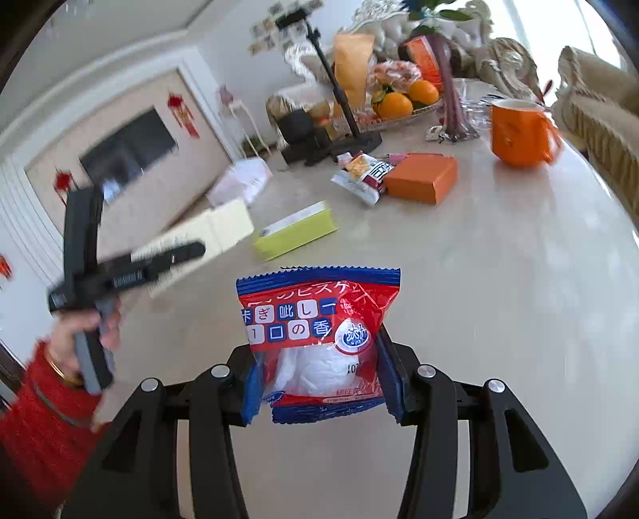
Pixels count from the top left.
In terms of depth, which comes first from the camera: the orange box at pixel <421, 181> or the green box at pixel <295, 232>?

orange box

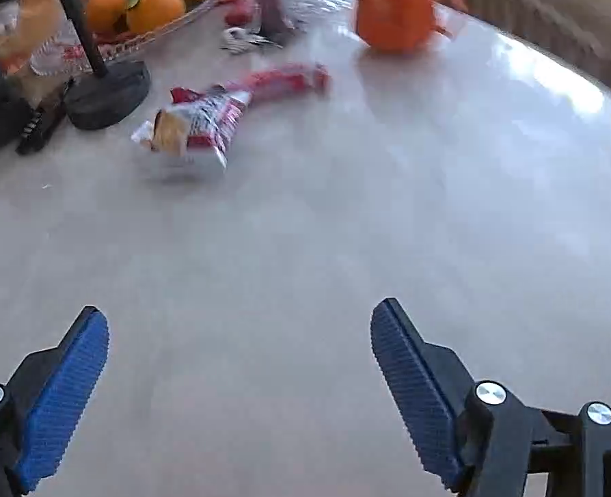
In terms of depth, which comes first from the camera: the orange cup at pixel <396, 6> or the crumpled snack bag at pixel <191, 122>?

crumpled snack bag

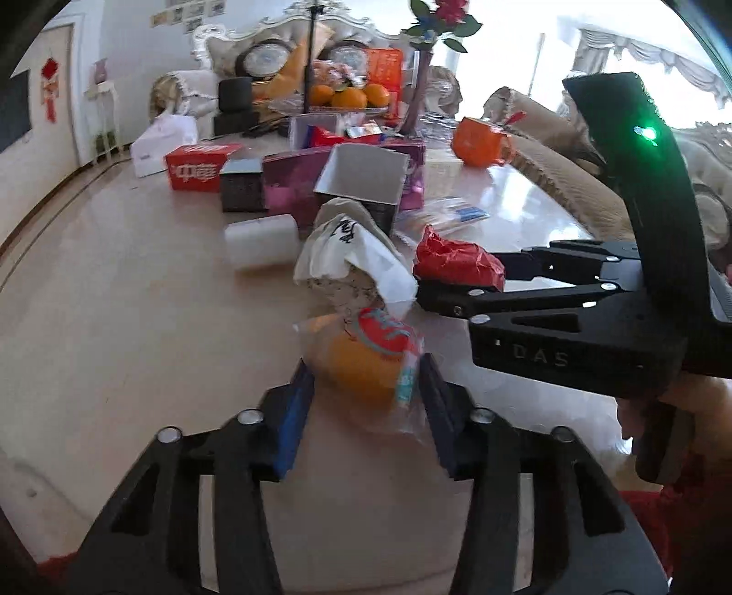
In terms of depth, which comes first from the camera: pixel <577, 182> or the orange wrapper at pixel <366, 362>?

orange wrapper at pixel <366, 362>

